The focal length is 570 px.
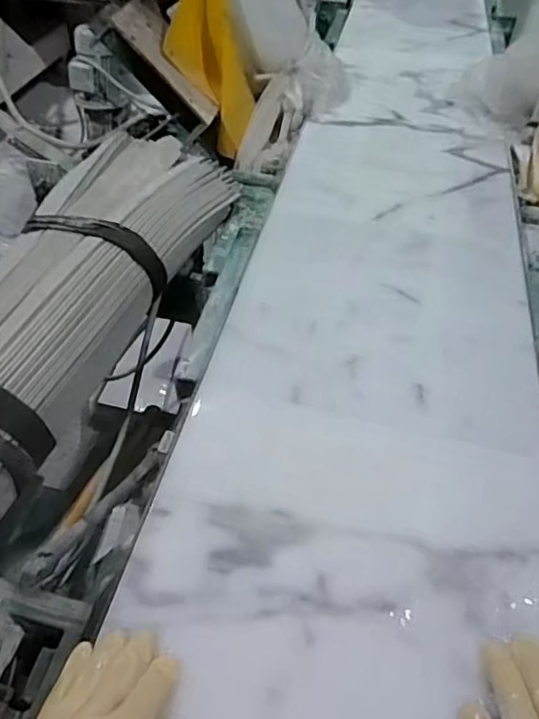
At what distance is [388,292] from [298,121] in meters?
0.625

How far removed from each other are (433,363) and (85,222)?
66.2cm

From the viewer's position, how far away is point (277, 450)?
0.707 meters

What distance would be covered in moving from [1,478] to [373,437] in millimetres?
539

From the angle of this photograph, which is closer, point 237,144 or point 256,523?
point 256,523

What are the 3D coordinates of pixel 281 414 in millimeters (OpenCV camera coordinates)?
(16, 71, 746)

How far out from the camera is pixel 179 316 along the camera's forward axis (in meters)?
1.199

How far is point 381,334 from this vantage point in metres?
0.863

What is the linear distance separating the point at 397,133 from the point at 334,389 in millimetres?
792

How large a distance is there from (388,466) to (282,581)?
0.652ft

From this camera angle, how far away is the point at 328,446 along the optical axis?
2.359 feet

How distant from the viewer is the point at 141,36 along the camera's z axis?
1193 mm

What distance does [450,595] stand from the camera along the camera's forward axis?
0.607 meters

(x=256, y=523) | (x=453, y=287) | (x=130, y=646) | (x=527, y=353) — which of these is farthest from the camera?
(x=453, y=287)

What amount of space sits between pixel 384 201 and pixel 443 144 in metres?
0.316

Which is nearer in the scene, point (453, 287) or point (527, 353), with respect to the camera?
point (527, 353)

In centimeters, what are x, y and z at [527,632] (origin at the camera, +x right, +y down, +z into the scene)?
(25.3, 26.7, 58.1)

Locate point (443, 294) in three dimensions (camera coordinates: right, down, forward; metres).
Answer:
(0.280, -0.106, 0.929)

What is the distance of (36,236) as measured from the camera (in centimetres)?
103.6

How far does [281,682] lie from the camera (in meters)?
0.544

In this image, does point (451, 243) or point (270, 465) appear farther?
point (451, 243)

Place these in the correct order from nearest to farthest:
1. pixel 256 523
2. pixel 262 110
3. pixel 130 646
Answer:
pixel 130 646 < pixel 256 523 < pixel 262 110

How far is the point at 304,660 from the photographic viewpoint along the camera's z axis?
21.99 inches
